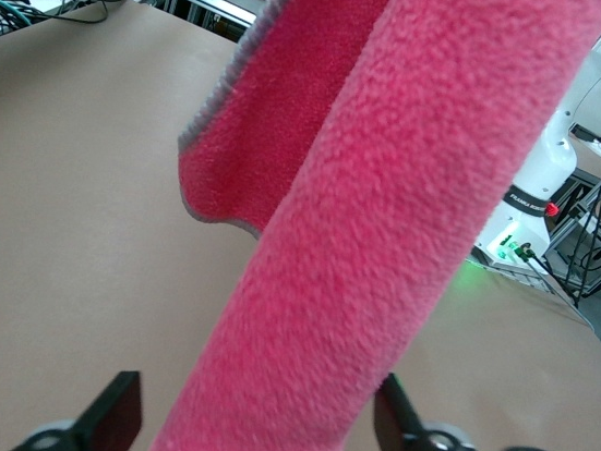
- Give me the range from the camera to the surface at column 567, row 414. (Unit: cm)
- 61.9 cm
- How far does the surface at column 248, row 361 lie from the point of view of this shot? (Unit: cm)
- 12.5 cm
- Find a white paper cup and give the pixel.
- not in view
